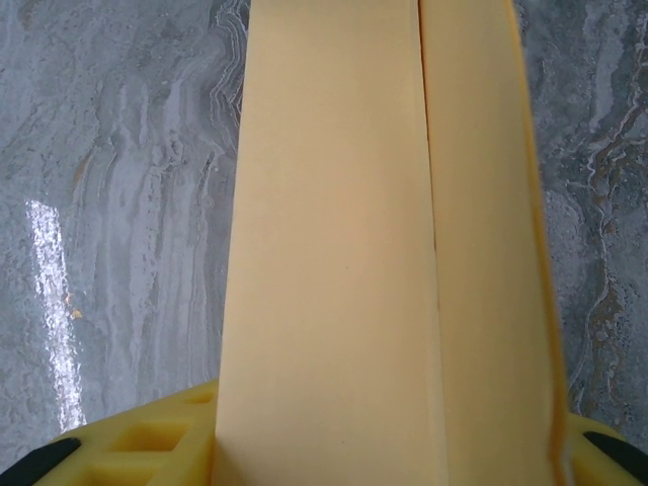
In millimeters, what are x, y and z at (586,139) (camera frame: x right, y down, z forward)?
(142, -57, 213)

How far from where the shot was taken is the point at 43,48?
0.192 metres

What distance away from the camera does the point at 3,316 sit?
0.161 metres

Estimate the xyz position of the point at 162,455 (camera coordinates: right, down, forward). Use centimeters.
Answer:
(-2.5, 3.2, 6.0)

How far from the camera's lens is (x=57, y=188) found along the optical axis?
0.579ft

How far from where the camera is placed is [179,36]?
0.662 feet

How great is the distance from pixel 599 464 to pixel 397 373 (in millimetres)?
30

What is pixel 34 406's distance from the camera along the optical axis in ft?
0.507

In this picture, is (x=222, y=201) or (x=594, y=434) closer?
(x=594, y=434)

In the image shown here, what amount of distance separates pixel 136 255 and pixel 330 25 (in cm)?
13.4

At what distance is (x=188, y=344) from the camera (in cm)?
16.6

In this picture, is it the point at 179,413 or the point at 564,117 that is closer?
the point at 179,413

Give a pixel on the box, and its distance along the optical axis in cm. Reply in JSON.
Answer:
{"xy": [334, 254], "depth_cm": 6.8}

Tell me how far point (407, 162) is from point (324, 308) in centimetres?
3.1

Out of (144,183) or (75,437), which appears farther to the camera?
(144,183)

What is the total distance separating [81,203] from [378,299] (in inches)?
6.47

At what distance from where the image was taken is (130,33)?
0.199 m

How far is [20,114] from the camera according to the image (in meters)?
0.183
